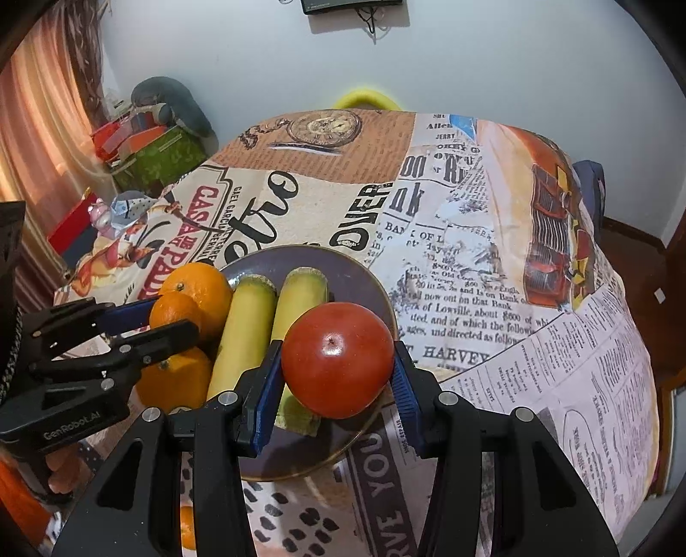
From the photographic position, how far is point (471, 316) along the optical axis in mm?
184

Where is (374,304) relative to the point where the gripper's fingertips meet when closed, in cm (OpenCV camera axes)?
(2.6, -2.2, 5.4)

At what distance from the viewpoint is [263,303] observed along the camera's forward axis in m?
0.189

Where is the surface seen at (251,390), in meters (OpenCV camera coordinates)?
(-0.028, 0.036, 0.081)

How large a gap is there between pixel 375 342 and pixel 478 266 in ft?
0.570

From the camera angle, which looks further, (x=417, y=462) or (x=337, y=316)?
(x=417, y=462)

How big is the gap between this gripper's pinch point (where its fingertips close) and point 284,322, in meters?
0.052

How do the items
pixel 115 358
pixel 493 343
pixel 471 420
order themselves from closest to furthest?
pixel 471 420 < pixel 115 358 < pixel 493 343

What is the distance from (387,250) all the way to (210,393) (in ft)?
0.645

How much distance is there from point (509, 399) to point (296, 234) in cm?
26.2

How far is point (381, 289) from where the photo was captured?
189 millimetres

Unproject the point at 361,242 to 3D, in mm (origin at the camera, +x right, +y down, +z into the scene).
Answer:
(25, -40, 256)

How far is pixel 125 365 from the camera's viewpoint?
0.091 m

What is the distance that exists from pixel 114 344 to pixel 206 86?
5.023ft

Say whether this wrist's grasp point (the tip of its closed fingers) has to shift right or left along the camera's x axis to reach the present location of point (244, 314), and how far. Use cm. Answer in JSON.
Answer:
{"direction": "left", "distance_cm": 6.5}

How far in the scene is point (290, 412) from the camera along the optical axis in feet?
0.424

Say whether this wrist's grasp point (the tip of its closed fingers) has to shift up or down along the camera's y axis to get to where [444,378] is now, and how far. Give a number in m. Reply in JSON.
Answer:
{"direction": "down", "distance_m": 0.027}

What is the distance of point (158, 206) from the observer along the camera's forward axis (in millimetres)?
318

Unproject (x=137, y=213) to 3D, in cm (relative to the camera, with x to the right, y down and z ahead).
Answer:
(-52.1, -18.6, 53.8)

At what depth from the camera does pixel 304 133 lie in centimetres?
39.9

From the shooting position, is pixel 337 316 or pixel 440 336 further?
pixel 440 336

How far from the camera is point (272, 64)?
888 mm

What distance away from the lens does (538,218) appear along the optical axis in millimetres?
221

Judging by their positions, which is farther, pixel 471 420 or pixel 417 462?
pixel 417 462

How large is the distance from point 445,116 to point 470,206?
0.232 metres

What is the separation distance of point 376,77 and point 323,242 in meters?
1.032

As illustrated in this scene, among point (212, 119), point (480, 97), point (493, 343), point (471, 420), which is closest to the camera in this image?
point (471, 420)
